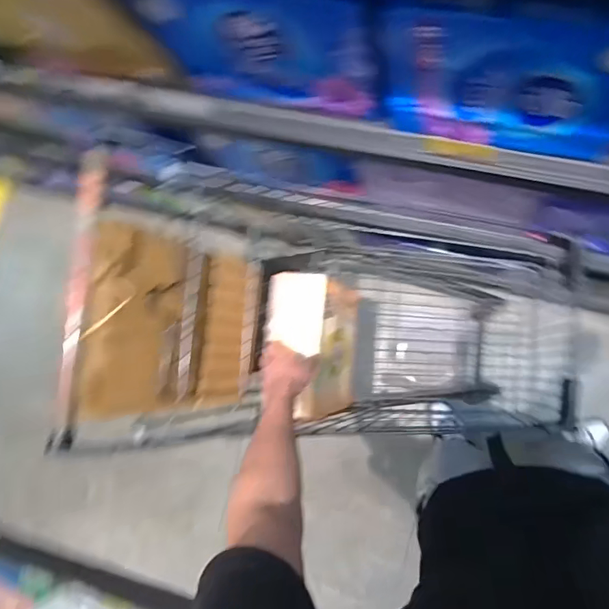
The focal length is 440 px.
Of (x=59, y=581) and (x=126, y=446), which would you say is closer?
(x=126, y=446)

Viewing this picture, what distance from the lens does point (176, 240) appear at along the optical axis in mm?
680

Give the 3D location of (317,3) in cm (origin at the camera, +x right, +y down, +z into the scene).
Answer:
(1.7, -30.7, 47.0)

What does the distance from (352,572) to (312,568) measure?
121 mm

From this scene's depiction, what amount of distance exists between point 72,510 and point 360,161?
162.7 cm

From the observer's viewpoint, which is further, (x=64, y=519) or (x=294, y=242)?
(x=64, y=519)

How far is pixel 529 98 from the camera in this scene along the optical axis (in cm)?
45.8

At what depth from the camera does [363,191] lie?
0.817m

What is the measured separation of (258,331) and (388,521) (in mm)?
809

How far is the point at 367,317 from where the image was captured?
1.206 m

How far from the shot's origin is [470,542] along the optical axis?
0.422 meters

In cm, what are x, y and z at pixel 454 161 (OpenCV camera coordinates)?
(22.7, -21.3, 65.0)

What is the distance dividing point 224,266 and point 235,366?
0.585 feet

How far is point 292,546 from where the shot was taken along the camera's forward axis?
16.51 inches

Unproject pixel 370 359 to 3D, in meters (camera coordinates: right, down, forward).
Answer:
(0.190, 0.156, 1.223)

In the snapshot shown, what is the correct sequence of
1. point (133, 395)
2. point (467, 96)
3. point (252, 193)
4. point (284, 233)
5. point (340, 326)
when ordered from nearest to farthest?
point (467, 96), point (133, 395), point (252, 193), point (340, 326), point (284, 233)

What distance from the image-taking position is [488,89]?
0.467 meters

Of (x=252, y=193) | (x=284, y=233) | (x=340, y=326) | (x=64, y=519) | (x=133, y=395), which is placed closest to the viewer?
(x=133, y=395)

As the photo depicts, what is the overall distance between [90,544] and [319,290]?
4.479 ft

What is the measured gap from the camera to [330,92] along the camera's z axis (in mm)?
575

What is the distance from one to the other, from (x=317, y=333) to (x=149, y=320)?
29.1 centimetres

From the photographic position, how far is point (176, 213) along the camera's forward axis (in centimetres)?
129.2
